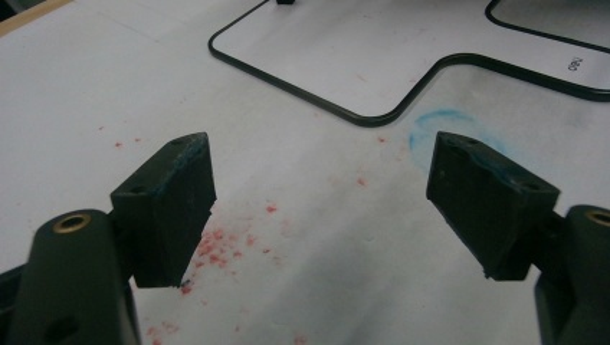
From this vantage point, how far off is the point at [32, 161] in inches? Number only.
7.5
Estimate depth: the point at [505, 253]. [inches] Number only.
3.0
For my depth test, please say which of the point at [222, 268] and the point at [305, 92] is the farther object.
point at [305, 92]
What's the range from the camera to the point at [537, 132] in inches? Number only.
6.2
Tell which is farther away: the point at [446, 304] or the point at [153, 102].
point at [153, 102]
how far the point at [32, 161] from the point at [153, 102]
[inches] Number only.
3.1
